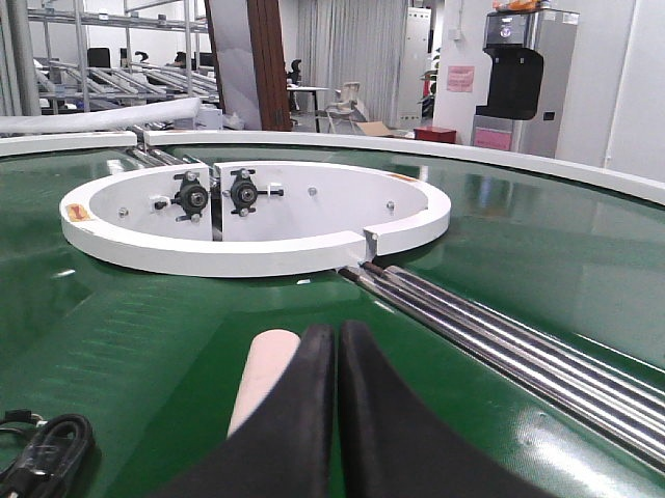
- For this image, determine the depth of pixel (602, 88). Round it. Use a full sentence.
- In camera coordinates, pixel (602, 88) has a depth of 10 feet.
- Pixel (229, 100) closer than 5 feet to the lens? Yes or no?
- No.
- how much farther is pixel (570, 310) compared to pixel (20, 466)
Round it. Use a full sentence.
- Measured from the camera, pixel (570, 310) sits behind pixel (20, 466) by 1 foot.
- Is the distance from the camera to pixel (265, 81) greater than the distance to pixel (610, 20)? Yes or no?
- No.
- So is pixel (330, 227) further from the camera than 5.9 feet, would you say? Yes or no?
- No.
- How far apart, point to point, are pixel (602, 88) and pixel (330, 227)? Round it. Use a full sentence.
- Measured point to point, pixel (602, 88) and pixel (330, 227) are 9 feet apart.
